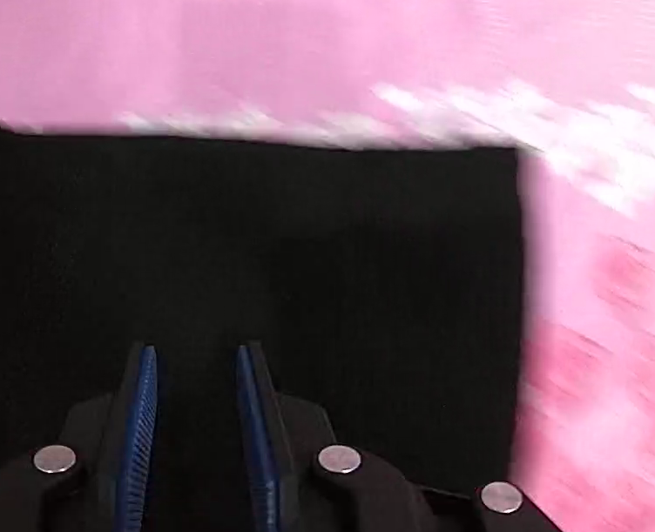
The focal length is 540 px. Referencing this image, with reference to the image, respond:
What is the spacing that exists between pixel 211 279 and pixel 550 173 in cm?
16.2

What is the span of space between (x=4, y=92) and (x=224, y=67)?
163mm

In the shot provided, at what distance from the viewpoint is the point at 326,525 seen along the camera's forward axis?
0.240ft

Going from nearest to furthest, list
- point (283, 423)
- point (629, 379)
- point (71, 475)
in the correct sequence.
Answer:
1. point (71, 475)
2. point (283, 423)
3. point (629, 379)

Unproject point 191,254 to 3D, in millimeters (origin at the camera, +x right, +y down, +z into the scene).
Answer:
(-56, -5, 216)

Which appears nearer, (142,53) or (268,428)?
(268,428)

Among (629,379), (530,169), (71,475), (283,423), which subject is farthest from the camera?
(530,169)

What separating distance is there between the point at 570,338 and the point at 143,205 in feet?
0.64

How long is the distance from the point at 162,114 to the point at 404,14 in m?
0.15

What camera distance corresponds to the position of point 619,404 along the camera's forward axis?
0.20 meters

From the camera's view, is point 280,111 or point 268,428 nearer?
point 268,428

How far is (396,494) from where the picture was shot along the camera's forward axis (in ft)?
0.25

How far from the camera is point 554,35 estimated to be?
0.26 metres

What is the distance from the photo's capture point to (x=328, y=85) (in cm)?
27.0

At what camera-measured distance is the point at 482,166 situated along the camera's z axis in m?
0.23

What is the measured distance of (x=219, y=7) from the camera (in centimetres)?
30.2

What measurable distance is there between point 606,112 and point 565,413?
0.15m

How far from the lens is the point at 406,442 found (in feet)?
0.62

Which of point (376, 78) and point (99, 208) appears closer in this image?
point (99, 208)

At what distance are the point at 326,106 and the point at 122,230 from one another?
12.0cm

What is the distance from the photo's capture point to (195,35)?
0.30 metres

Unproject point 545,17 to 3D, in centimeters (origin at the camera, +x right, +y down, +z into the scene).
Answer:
(13.3, -13.5, 26.8)

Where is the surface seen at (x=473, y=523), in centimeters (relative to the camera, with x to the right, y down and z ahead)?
(2.4, 3.9, 7.4)
